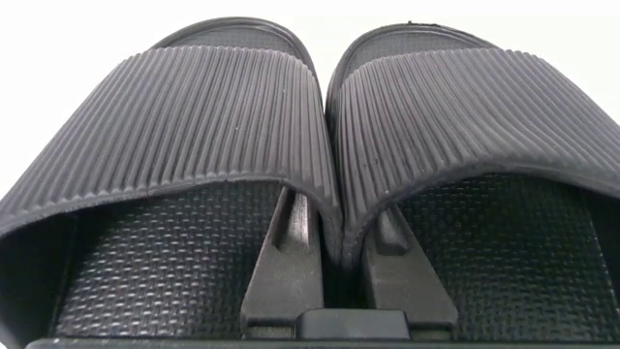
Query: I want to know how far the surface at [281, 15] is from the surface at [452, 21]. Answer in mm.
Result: 120
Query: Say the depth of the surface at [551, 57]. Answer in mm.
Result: 229
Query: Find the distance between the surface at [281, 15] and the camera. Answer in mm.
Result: 224
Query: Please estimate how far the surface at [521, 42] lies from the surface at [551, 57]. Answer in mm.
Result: 28
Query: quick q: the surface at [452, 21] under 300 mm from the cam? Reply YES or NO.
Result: YES.
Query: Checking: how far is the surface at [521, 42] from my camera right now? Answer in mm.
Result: 223
